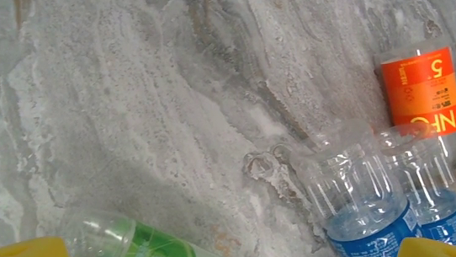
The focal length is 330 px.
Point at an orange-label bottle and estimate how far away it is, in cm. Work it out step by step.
Location: (421, 88)
Endpoints: (415, 56), (429, 123)
Apparent span = √((429 − 415)² + (123 − 56)²) = 68 px
Real span ≈ 6.1 cm
Distance from the camera = focal length × real span ÷ apparent span = 330 × 6.1 ÷ 68 = 29.6 cm
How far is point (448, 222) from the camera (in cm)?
26.6
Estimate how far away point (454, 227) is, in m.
0.266
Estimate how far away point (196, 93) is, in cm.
24.0
